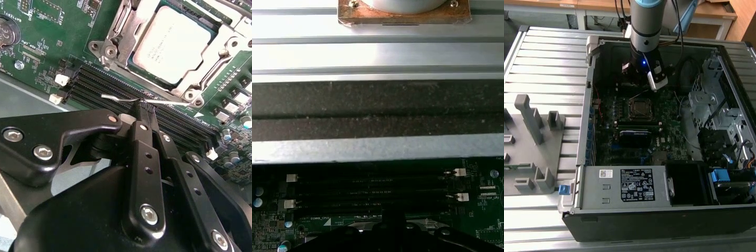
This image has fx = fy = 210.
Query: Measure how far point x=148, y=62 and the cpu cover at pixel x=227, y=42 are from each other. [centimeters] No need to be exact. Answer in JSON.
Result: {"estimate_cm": 5}
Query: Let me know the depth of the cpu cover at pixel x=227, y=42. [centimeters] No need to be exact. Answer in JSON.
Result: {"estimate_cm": 13}
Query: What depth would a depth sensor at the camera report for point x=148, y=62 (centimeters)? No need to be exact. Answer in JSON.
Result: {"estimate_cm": 15}
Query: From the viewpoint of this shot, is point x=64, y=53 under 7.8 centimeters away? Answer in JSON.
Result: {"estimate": false}
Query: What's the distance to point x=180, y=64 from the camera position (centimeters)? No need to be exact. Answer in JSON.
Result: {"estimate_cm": 15}
